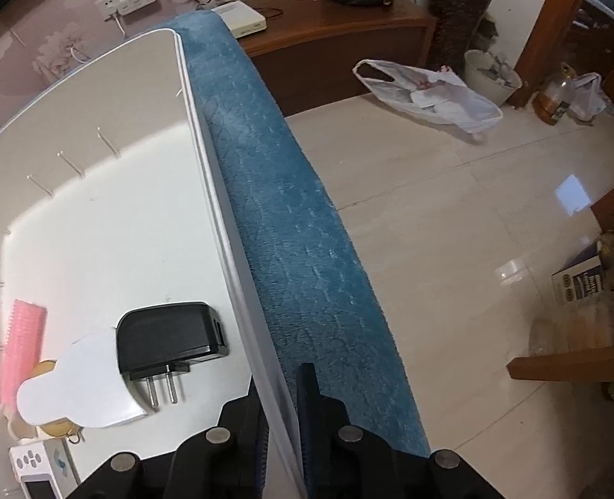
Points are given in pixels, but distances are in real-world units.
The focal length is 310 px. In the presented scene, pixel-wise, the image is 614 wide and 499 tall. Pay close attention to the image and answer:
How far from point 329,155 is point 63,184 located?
88.9 cm

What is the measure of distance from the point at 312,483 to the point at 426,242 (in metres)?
0.909

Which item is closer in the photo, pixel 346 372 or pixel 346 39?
pixel 346 372

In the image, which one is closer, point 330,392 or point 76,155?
point 330,392

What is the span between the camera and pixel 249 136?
203 mm

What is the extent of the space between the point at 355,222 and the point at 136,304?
2.628ft

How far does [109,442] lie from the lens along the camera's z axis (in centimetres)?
13.4

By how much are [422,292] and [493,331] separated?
260mm

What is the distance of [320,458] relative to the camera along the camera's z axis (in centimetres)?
6.5

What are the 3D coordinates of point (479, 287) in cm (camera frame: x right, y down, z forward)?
(52.3, 9.6, 83.7)

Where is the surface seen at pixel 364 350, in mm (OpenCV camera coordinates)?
(30, 51, 153)

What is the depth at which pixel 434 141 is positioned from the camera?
3.386 ft

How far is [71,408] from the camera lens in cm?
11.7

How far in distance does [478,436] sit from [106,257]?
961 millimetres

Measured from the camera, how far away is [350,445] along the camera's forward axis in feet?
0.221

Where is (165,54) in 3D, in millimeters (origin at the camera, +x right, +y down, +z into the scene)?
(-86, -129, 158)

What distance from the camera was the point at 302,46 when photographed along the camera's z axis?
0.798m

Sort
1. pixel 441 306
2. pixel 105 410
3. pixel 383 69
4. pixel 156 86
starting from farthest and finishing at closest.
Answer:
pixel 383 69
pixel 441 306
pixel 156 86
pixel 105 410

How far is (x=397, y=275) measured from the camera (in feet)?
2.809

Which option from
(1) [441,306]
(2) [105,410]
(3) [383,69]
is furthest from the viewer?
(3) [383,69]

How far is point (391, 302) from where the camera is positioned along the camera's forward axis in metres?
0.830

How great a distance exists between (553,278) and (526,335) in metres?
0.247

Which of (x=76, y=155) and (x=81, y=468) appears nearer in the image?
(x=81, y=468)
